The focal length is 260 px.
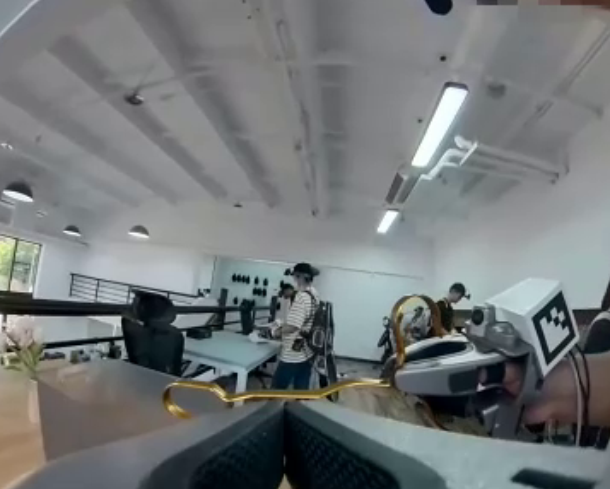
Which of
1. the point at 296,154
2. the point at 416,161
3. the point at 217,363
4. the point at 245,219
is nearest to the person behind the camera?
the point at 217,363

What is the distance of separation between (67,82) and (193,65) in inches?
77.89

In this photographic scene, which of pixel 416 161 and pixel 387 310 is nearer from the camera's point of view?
pixel 416 161

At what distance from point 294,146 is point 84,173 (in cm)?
497.0

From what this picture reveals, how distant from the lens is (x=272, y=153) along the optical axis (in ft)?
14.475

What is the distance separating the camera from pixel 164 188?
19.019ft

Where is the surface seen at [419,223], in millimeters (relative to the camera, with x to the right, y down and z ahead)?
(2717, -540, 5989)

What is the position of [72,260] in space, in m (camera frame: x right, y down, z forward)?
(-6.116, 0.258, 5.261)

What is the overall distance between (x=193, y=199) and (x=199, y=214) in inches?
17.97

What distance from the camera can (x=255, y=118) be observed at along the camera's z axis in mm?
3536

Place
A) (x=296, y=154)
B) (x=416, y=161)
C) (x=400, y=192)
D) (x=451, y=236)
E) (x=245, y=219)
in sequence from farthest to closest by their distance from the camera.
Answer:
1. (x=245, y=219)
2. (x=451, y=236)
3. (x=296, y=154)
4. (x=400, y=192)
5. (x=416, y=161)

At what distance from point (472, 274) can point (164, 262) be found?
6.533 m

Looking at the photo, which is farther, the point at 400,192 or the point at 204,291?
the point at 204,291

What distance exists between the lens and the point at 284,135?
3.892 metres

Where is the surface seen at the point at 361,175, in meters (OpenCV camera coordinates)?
(0.995, -1.224, 4.526)

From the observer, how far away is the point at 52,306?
95.9 centimetres

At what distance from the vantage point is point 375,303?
18.977ft

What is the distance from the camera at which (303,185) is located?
5.452 m

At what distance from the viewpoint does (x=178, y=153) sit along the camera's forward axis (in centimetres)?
449.3

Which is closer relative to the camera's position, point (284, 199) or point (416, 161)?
point (416, 161)

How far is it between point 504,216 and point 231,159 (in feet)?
15.581

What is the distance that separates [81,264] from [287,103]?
651.8 cm

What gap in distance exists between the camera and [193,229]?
5983 mm
